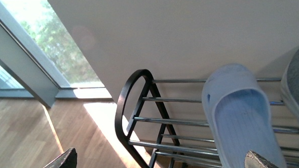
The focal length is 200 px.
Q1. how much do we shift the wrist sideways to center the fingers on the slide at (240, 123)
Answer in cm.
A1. right by 14.4

